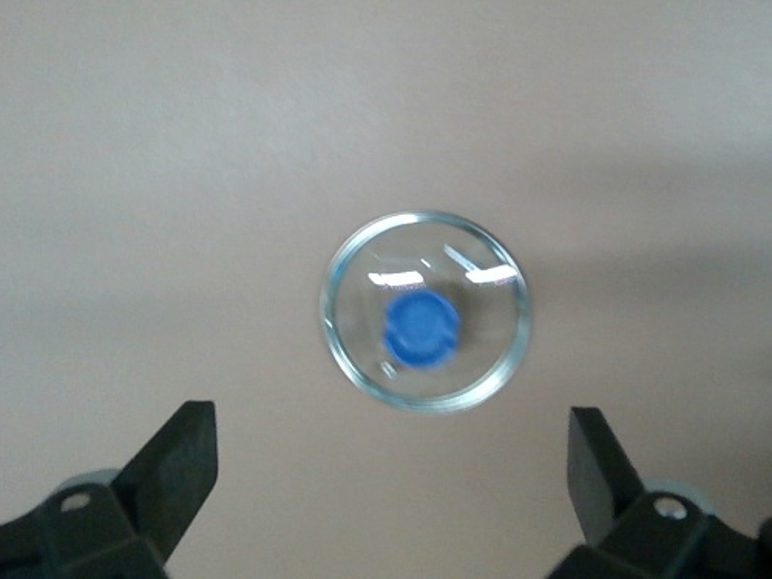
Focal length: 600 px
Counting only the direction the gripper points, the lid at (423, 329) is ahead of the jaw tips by 28.6 centimetres.
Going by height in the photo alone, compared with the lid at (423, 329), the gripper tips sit lower.
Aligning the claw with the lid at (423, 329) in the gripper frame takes 0.4 centimetres to the right and 5.0 centimetres down.
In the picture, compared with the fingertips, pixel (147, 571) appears lower.
